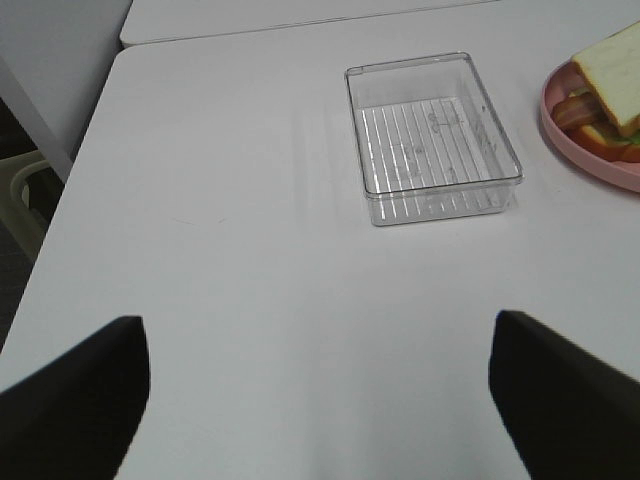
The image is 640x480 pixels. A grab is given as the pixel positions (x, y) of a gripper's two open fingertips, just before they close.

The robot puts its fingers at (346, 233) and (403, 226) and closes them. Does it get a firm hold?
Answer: No

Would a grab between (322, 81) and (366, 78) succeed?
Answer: No

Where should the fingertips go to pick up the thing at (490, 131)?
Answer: [[466, 157], [528, 158]]

